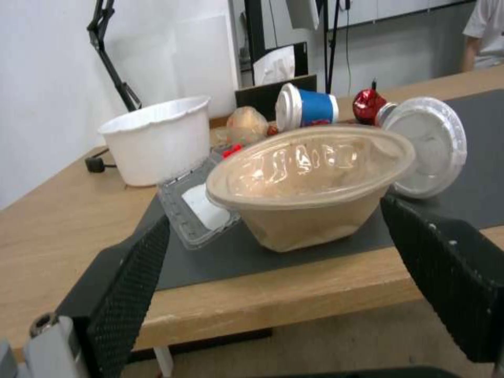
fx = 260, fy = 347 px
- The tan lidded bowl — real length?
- 17.7 centimetres
